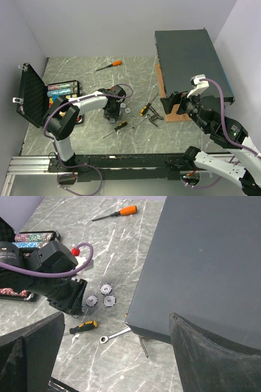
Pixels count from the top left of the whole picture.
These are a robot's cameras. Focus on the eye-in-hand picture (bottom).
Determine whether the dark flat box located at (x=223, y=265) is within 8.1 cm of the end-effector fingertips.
No.

